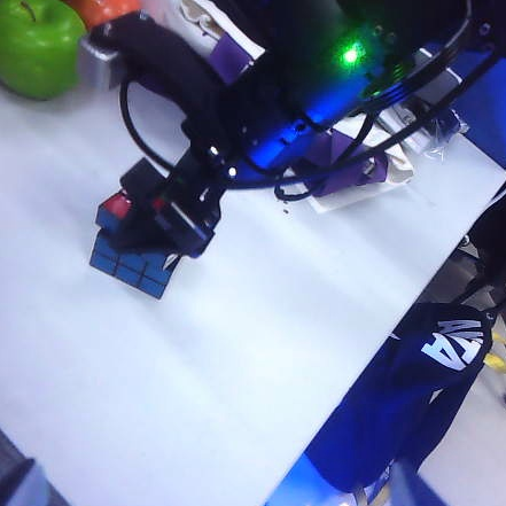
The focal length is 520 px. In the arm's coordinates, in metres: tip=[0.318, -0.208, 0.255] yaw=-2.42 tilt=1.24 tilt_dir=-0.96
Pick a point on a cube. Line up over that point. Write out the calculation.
Cube: at (131, 257)
Spot straight below the gripper: below the picture
Gap right in the picture ≈ -0.026 m
Gap up in the picture ≈ 0.205 m
Picture right, in the arm's axes = (cos(yaw), sin(yaw)) = (cos(-2.42), sin(-2.42)) = (-0.751, -0.661)
Picture up, in the arm's axes = (-sin(yaw), cos(yaw)) = (0.661, -0.751)
Move = gap right × picture right + gap up × picture up = -0.026 × (-0.751, -0.661) + 0.205 × (0.661, -0.751) = (0.155, -0.137) m
New position = tip + move = (0.318, -0.208) + (0.155, -0.137) = (0.473, -0.345) m
Distance to move = √(0.155² + (-0.137)²) = 0.207 m
Lined up before moving (within 0.02 m)? 0.207 ≥ 0.02, so no
